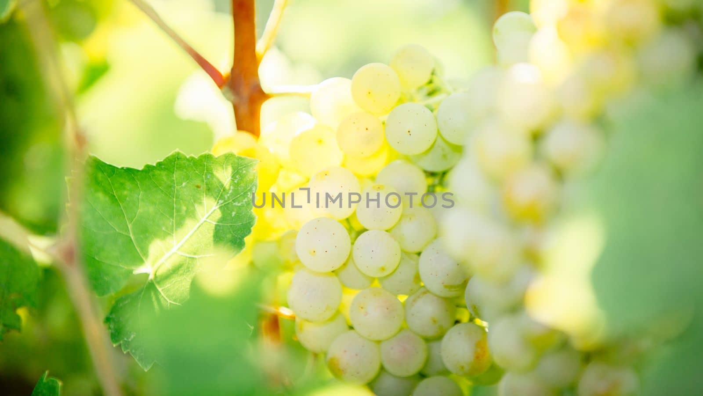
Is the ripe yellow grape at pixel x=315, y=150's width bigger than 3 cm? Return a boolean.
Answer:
false
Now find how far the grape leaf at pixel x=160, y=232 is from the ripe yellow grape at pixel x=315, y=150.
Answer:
roughly 4.8 cm
